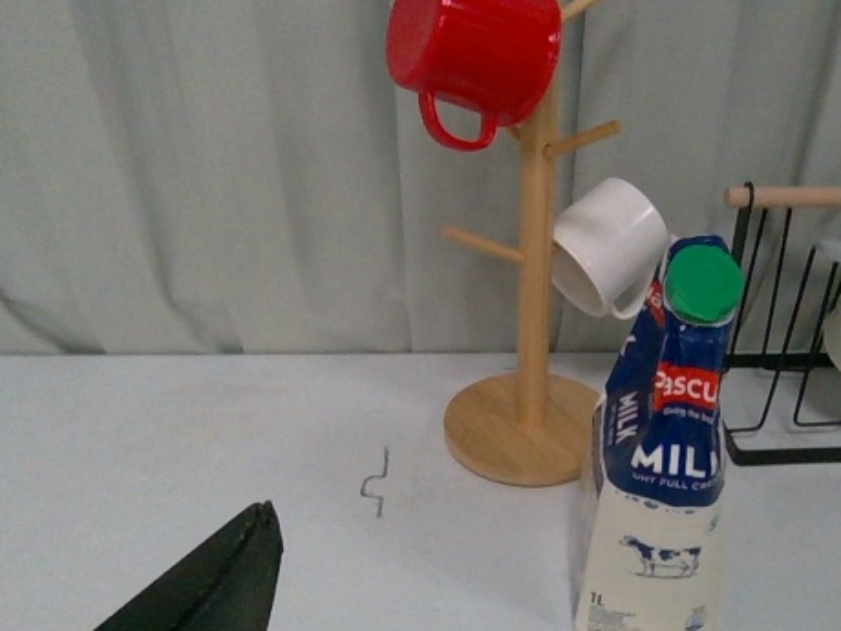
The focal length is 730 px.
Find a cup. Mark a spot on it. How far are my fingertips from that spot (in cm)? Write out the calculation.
Where the fingertips would meet: at (563, 510), depth: about 10.2 cm
Cup: at (472, 35), depth: about 35.5 cm
Forward = object depth - fingertip depth = 35.5 - 10.2 = 25.3 cm
Right of the fingertips: about -2.2 cm
Down from the fingertips: about -17.8 cm
Total distance = sqrt(forward^2 + right^2 + down^2) = sqrt(25.3^2 + (-2.2)^2 + (-17.8)^2) = 31.0 cm
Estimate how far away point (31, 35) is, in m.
0.458
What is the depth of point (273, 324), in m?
0.603
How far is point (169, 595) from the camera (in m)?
0.079
